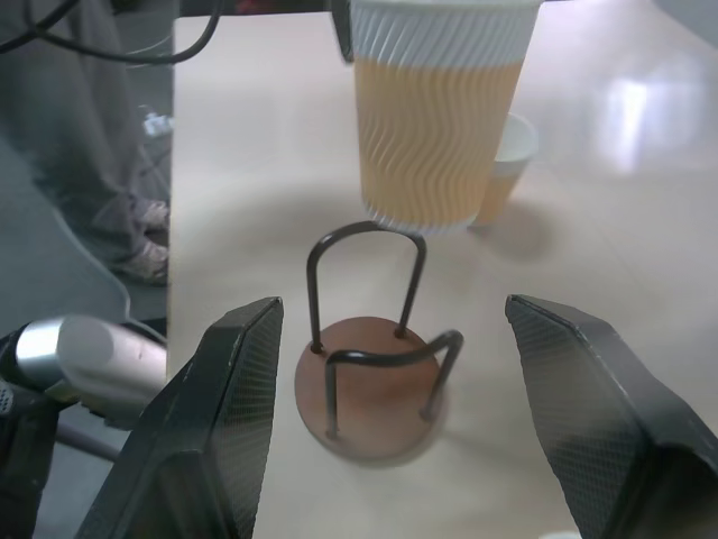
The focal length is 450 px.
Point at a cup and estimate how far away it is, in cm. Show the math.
Position in the image: (519, 140)
Edges: (495, 219), (526, 120)
Apparent size = √((526 - 495)² + (219 - 120)²) = 104 px
Actual size ≈ 8.9 cm
Depth = focal length · actual size / apparent size = 450 · 8.9 / 104 = 38.5 cm
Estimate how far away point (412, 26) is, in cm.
13.6
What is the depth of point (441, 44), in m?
0.137
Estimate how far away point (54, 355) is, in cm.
39.8
